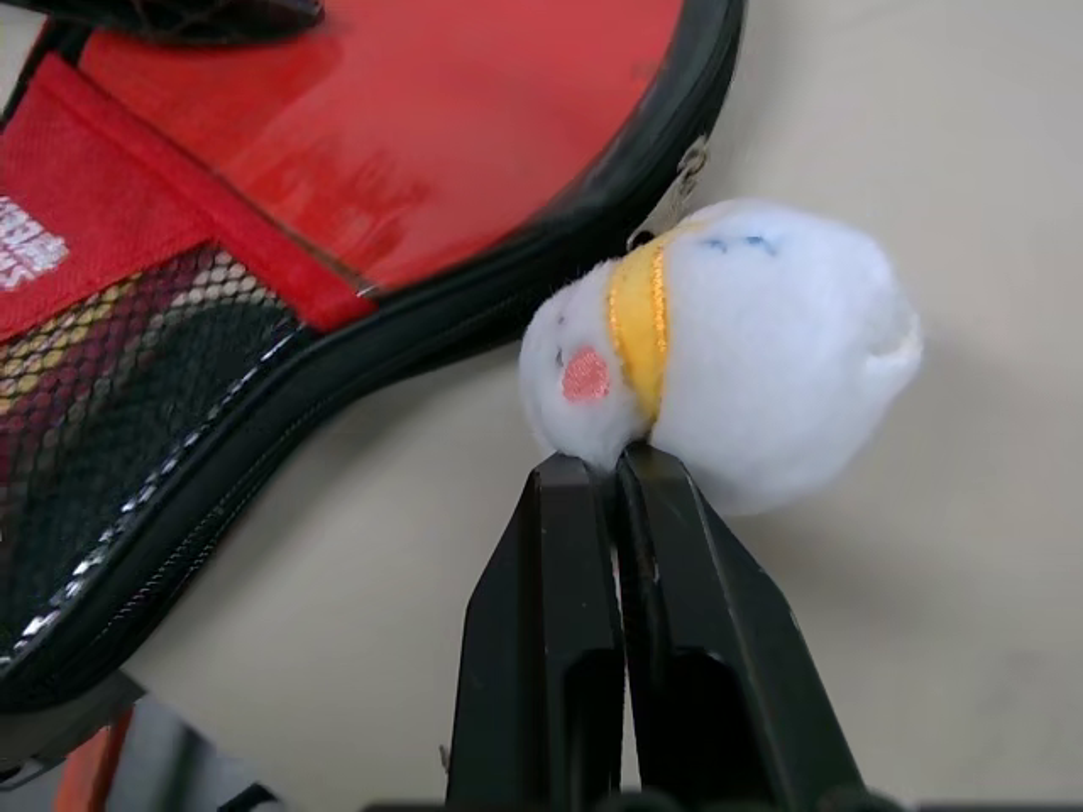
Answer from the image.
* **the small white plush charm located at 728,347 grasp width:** 52 mm
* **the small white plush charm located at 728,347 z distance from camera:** 85 mm
